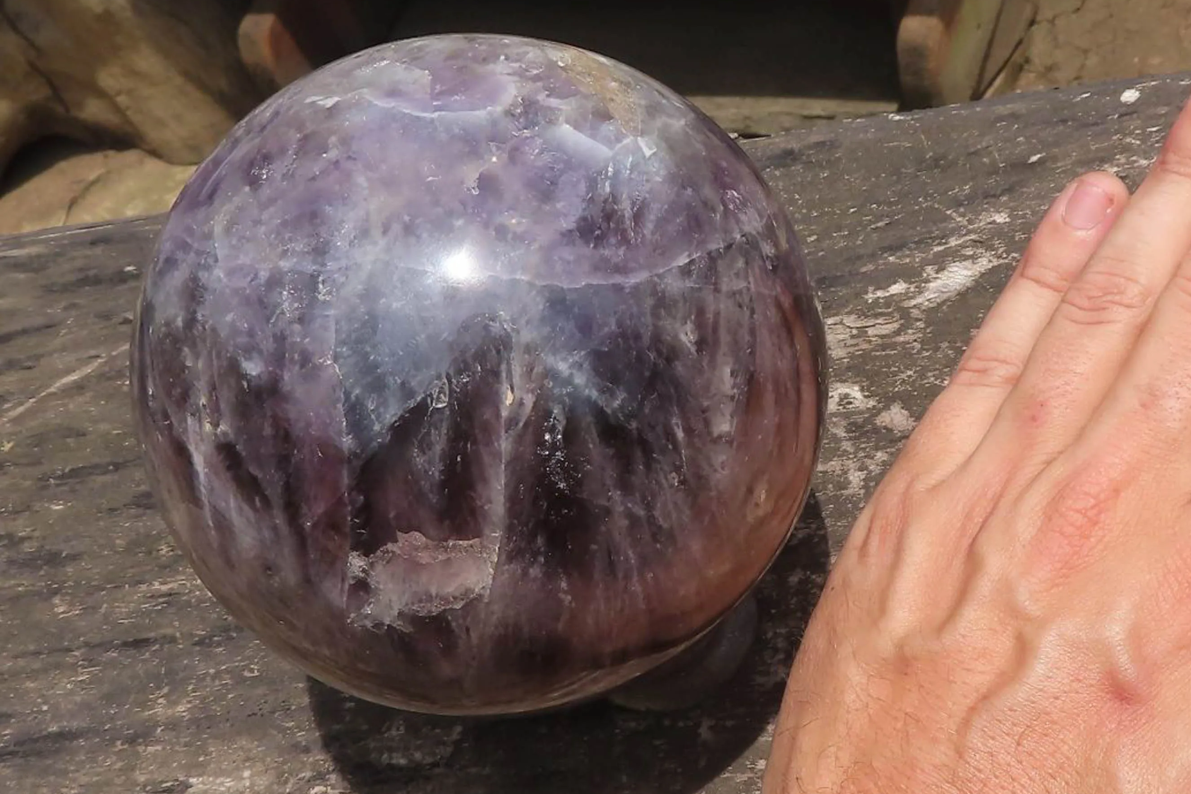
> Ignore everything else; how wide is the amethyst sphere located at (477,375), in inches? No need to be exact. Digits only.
5
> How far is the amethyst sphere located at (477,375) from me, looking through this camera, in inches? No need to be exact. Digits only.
14
